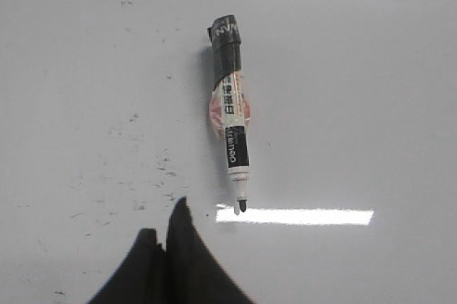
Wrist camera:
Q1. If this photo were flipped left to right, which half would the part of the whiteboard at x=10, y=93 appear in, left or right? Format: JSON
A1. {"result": "right"}

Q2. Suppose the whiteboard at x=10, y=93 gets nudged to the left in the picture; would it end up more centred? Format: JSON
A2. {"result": "no"}

